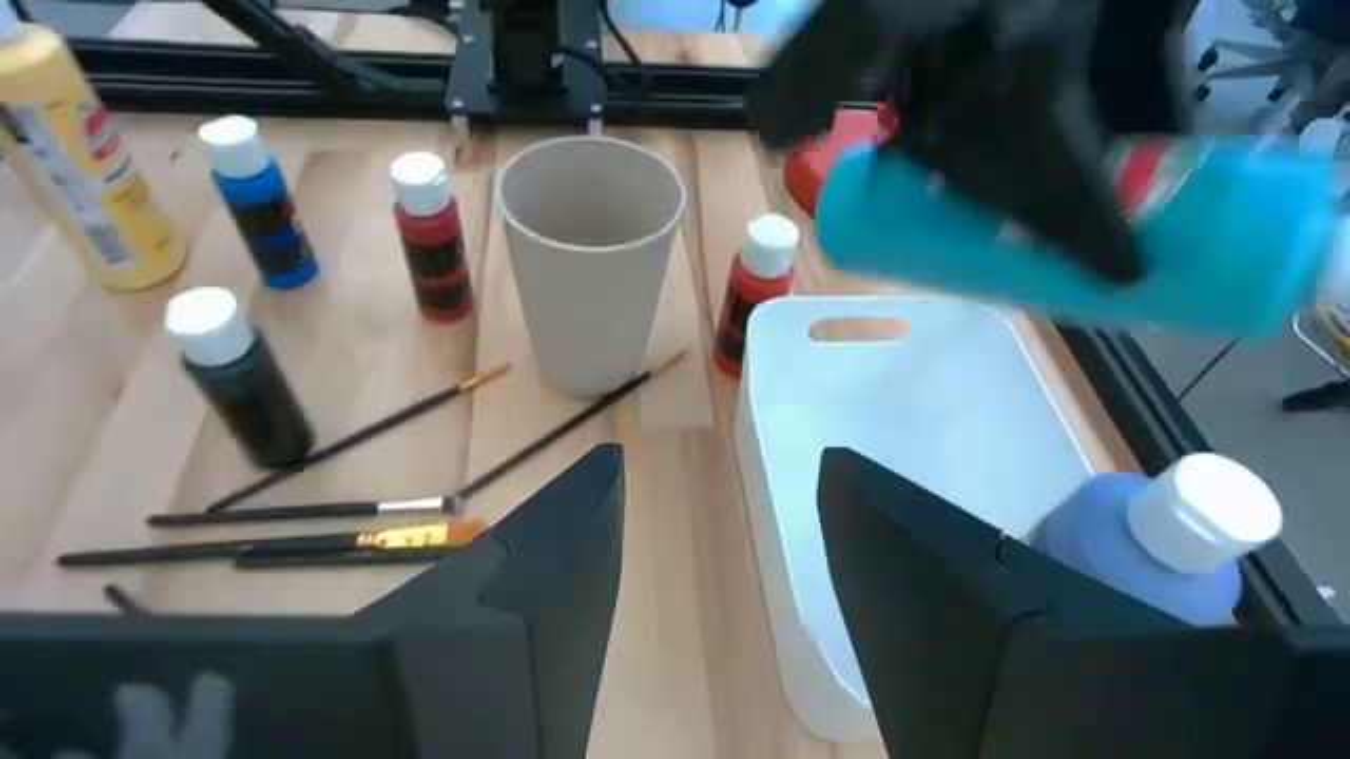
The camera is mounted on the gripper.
> When shrinking the frame from the left edge only, which survives the crop longest, the white cap at (1203, 515) or the blue bottle at (245, 171)?
The white cap
> Would it be a mistake to say the white cap at (1203, 515) is farther from the camera than the blue bottle at (245, 171)?
Yes
> Tearing strips off a print of this image starting at its bottom, which of the blue bottle at (245, 171) or the white cap at (1203, 515) is torn away first?
The white cap
> To get the blue bottle at (245, 171) out of the picture by the shortest sideways route, do I slide it right or left?
Left
> Scanning this photo from bottom to top, which of the blue bottle at (245, 171) or the white cap at (1203, 515) do you reach last?
The blue bottle
> If a sheet were pulled sideways across the picture so it covered the small red bottle at (762, 266) before the white cap at (1203, 515), which side would it come from, right or left?
Left
